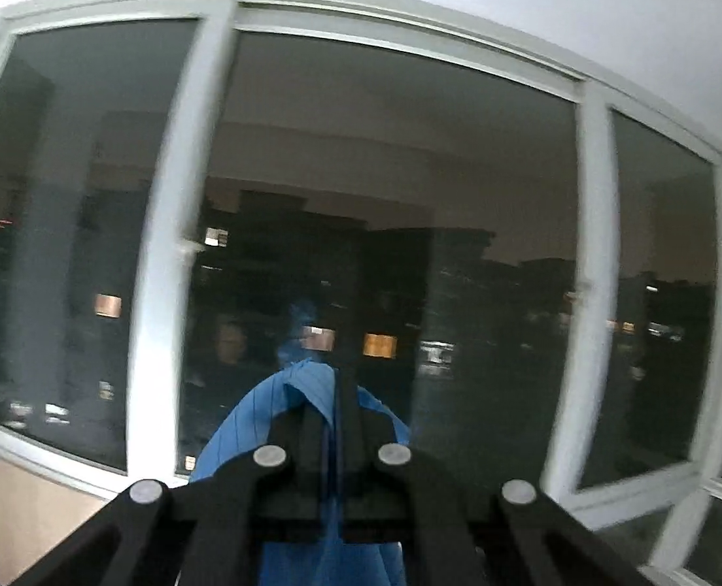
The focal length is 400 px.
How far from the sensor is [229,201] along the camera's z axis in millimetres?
700

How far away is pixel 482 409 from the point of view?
0.844 metres

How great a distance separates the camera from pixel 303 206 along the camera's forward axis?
0.738 metres

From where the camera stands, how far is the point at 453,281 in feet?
2.681

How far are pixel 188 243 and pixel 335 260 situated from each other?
273 millimetres

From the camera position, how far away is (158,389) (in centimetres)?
63.9

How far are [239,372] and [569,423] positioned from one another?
0.785 m

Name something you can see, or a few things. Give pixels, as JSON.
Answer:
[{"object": "blue garment", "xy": [325, 573]}]

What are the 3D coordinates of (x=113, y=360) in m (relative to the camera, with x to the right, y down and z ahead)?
(-0.460, 0.134, 0.648)

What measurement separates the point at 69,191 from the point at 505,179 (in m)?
0.928

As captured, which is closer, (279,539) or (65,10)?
(279,539)

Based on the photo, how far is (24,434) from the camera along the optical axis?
0.610 m

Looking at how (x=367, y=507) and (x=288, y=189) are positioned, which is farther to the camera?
(x=288, y=189)

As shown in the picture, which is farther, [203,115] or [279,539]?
[203,115]

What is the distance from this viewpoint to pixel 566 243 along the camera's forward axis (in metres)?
0.870

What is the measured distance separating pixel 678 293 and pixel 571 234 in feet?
1.654

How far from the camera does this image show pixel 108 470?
2.056ft

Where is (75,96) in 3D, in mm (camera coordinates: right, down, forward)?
(-605, -414, 625)
